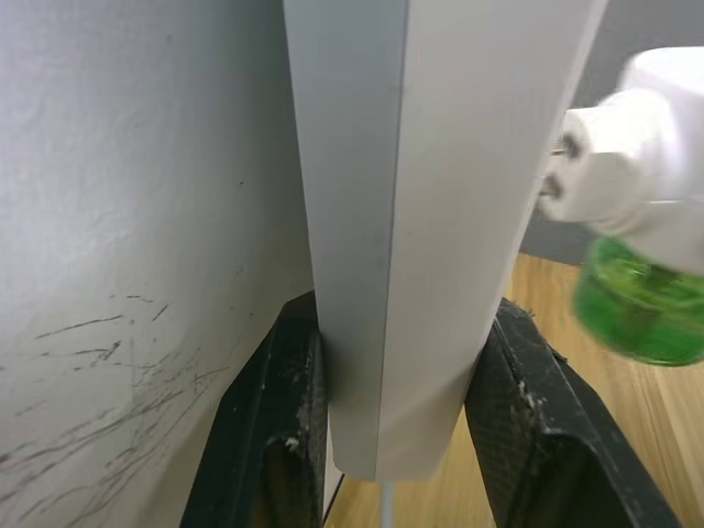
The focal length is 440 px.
Of the point at <400, 372> and the point at <690, 437>, the one with the larger depth is the point at <690, 437>.
The actual distance between the point at <91, 428> and the point at <146, 186> is close to 40 mm.
Seen from the camera, the point at <146, 186> lies at a depth of 67 mm.
From the lens, the point at <91, 428> is about 70 mm away.
The actual distance between the point at <400, 372> and the point at <518, 363> is close to 19 mm.
From the viewpoint of this photo, the point at <518, 363> is 65 mm away.
As the crow flies, the point at <690, 437> to the point at <136, 112> is 441 mm.
Along the camera's viewing axis, the point at <136, 112> is 63 mm out.
